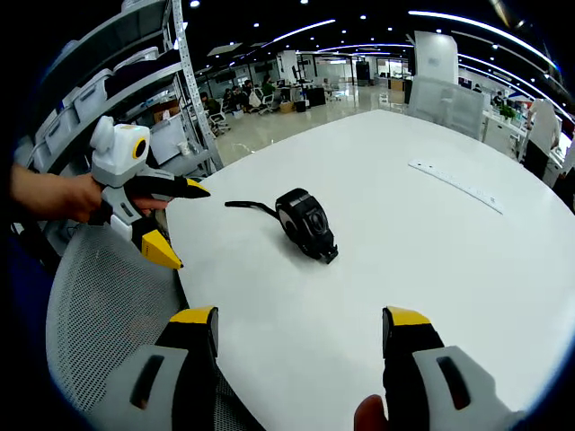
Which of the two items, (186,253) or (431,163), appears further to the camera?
(431,163)

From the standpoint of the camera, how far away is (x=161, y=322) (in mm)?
197

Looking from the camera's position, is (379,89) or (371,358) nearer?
(371,358)

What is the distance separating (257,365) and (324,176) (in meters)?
0.398

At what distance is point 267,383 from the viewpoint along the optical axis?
158 mm

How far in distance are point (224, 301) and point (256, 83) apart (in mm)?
7018

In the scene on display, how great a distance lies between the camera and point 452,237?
248mm

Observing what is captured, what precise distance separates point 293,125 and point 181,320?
12.991 ft

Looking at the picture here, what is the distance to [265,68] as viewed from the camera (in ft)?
16.686

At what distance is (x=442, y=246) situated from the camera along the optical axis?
242 mm

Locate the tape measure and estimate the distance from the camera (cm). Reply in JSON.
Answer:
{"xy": [306, 223], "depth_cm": 25.0}

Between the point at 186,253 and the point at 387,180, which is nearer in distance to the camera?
the point at 186,253

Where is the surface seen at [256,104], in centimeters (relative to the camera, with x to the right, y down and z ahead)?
(-108.1, -338.5, 474.3)

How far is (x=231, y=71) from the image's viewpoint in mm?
4873

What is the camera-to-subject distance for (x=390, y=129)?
630 mm

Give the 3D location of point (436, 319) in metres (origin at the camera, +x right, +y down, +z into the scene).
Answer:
(0.183, 0.126, 0.169)

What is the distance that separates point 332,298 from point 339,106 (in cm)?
520.8

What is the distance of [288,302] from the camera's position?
0.775ft
